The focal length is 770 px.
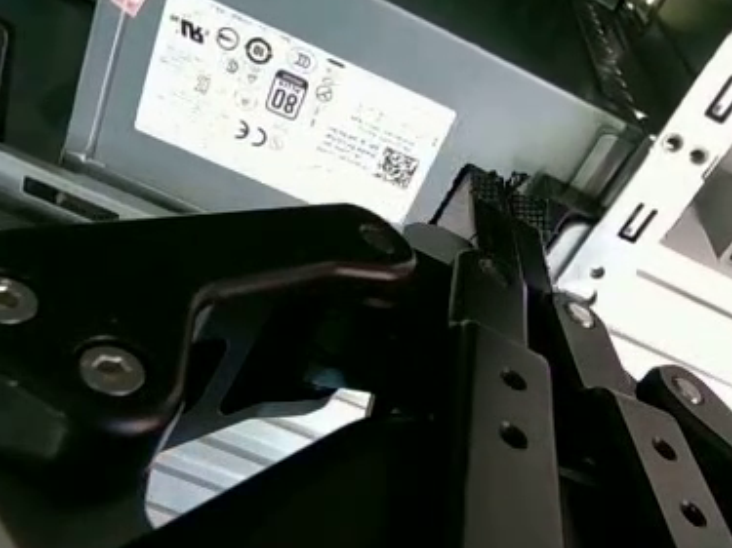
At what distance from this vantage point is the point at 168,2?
196 mm

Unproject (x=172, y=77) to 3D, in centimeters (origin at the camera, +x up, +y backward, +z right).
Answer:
(5.1, -20.7, -5.0)

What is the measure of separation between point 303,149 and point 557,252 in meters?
0.074

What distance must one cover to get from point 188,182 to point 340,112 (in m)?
0.049

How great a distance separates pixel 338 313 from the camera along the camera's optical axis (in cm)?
10.8

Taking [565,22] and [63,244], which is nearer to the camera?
[63,244]

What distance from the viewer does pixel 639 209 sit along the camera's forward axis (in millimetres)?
191

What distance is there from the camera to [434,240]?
0.135m

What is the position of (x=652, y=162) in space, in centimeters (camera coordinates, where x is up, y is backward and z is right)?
(2.7, -18.4, 7.1)

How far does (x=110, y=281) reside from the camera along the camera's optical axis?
8.5cm

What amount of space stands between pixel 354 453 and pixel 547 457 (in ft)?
0.068

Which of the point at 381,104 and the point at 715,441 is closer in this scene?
the point at 715,441

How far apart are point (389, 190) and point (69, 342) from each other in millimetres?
147

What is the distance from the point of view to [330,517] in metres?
0.074

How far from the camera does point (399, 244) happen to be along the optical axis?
119 mm

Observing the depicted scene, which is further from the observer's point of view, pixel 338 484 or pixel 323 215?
pixel 323 215

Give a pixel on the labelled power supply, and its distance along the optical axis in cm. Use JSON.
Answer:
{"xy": [313, 45], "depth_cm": 19.7}

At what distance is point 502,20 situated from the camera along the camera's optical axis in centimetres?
22.0
